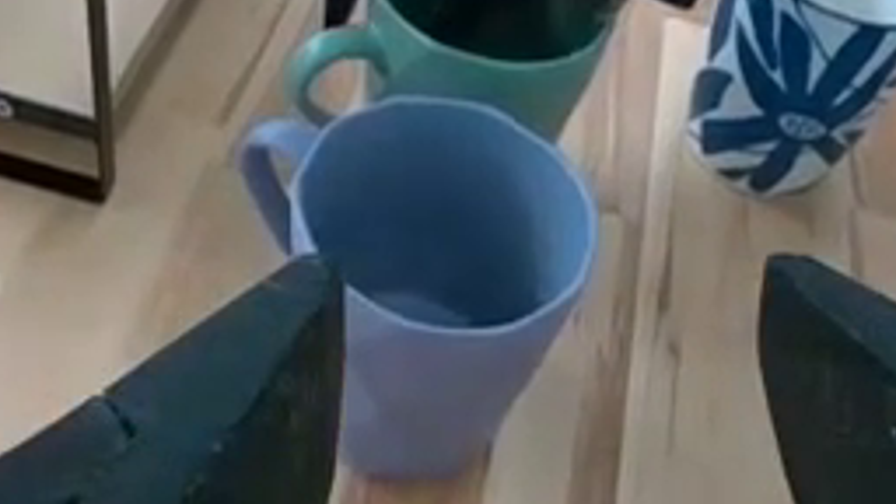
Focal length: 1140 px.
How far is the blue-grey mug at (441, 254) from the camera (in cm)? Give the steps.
Real size: about 10.3 cm
Edges: (387, 99), (500, 419)
Apparent size = sqrt((500 - 387)^2 + (419 - 99)^2) = 339 px
Depth = focal length * real size / apparent size = 1140 * 10.3 / 339 = 34.6 cm
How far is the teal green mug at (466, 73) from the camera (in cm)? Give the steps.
Real size: about 7.9 cm
Edges: (368, 17), (562, 128)
Apparent size = sqrt((562 - 368)^2 + (128 - 17)^2) = 224 px
Depth = focal length * real size / apparent size = 1140 * 7.9 / 224 = 40.2 cm
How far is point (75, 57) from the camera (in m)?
0.412
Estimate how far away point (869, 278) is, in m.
0.472
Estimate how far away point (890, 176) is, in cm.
52.1
